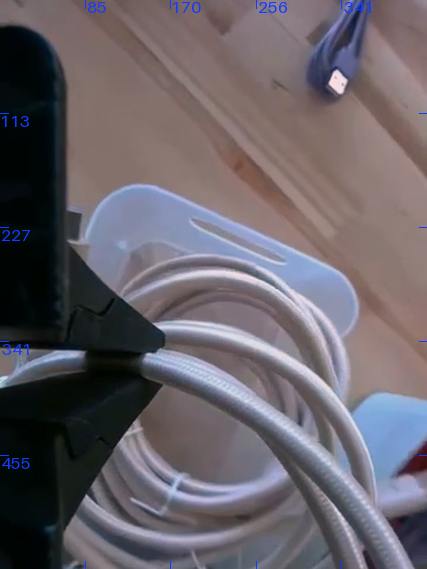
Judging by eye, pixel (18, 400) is 6.7 cm from the camera.
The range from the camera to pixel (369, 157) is 29.1 cm.
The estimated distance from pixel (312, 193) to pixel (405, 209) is 7.2 cm.
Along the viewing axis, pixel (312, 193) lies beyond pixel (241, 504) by 13.7 cm.
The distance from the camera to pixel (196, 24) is 28.1 cm.
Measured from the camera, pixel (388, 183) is 29.2 cm away.
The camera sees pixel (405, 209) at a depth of 29.3 cm.
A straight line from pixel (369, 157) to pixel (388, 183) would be 2.4 cm long.
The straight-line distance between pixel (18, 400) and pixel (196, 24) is 29.3 cm.
